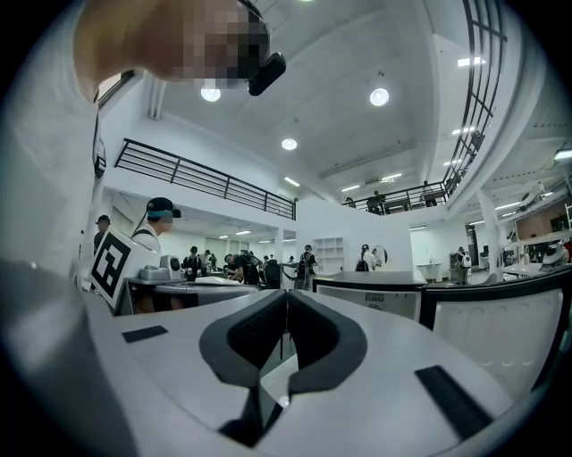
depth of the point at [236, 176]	424 cm
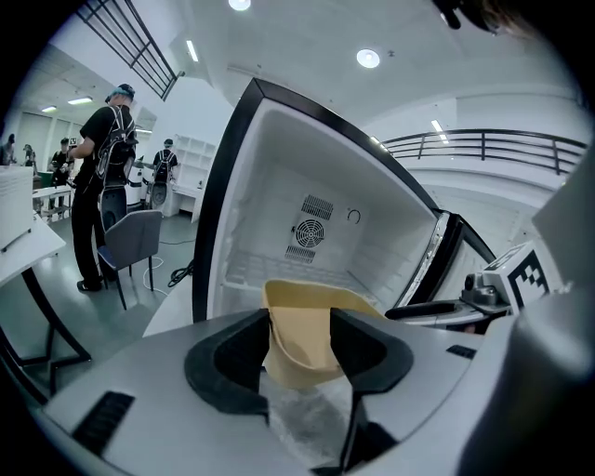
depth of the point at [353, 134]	14 cm
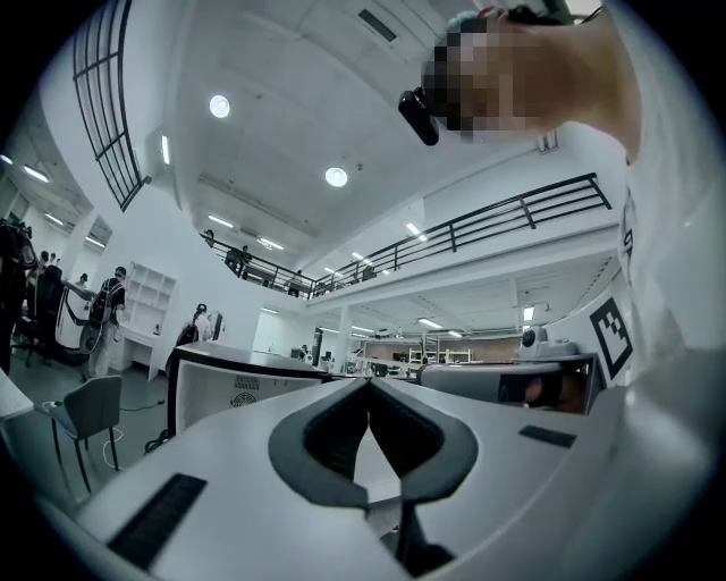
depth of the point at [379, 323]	496 cm
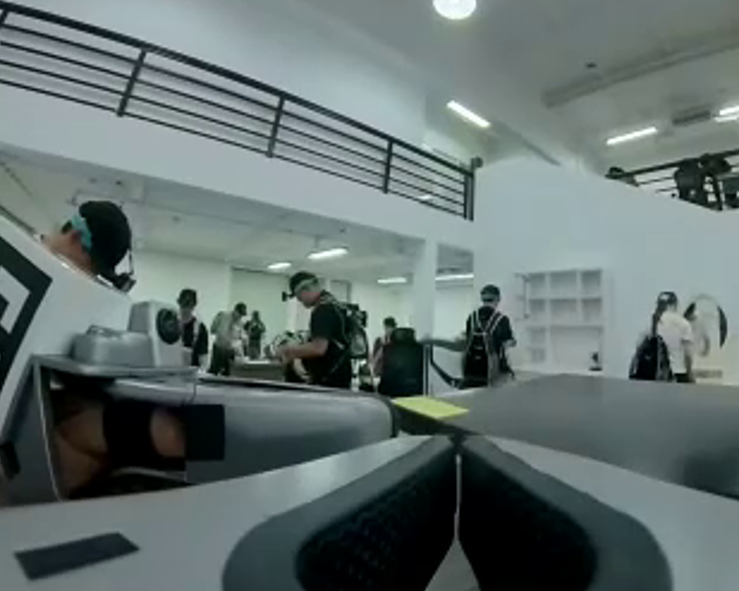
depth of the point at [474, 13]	374 cm
